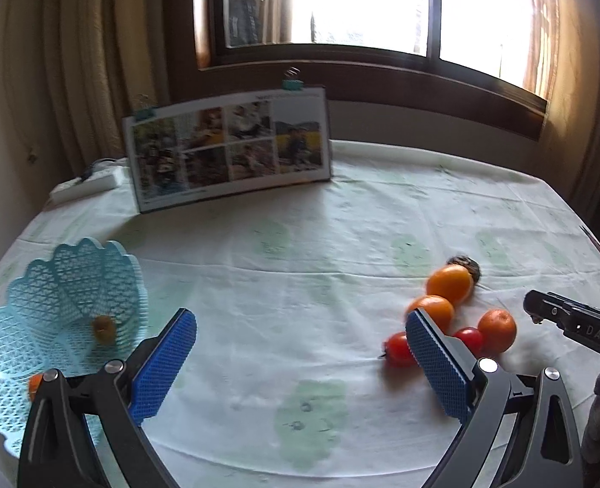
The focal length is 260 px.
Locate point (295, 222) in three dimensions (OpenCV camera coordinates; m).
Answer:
(-0.006, -0.025, 0.308)

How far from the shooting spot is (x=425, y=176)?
0.40 metres

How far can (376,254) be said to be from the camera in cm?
26.5

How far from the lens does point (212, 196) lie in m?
0.35

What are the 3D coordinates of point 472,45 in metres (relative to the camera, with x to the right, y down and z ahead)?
(0.598, -0.679, 0.555)

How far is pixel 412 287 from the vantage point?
23.1 cm

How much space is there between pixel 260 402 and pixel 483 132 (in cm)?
90.1

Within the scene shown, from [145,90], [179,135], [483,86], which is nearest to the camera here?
[179,135]

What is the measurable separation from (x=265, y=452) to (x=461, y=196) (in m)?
0.42

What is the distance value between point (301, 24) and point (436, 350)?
39.21 inches

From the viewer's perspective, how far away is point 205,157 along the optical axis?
326mm

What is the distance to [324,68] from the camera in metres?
0.60

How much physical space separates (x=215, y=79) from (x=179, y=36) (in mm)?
196

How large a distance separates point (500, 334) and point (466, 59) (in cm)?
92.8

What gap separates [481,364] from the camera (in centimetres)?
6.2

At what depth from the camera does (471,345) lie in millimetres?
157

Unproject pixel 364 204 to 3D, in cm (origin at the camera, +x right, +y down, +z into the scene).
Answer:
(8.5, -5.2, 33.5)

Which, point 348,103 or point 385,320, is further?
point 348,103

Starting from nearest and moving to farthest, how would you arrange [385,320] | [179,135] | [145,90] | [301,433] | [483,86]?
[301,433], [385,320], [179,135], [145,90], [483,86]

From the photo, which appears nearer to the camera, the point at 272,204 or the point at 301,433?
the point at 301,433

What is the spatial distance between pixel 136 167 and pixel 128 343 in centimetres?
24.5

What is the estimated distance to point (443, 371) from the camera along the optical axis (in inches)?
2.82

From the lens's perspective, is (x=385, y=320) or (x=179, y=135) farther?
(x=179, y=135)
